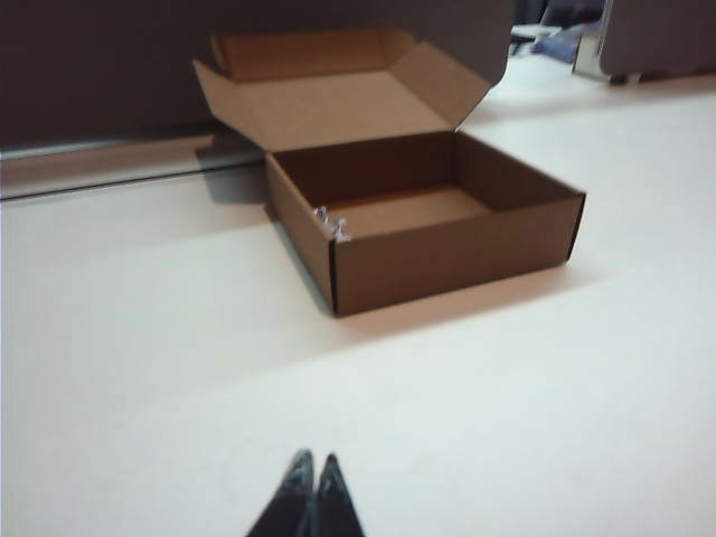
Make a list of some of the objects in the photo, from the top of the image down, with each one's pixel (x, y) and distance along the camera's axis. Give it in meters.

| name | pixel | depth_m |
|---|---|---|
| gray partition panel | [68, 67] | 0.592 |
| brown cardboard box | [377, 189] | 0.528 |

